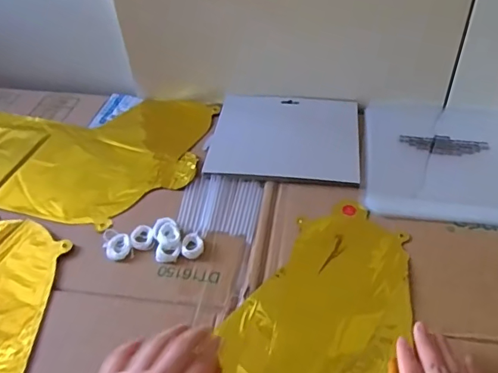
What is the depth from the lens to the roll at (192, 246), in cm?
50.4
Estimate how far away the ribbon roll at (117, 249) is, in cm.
50.3
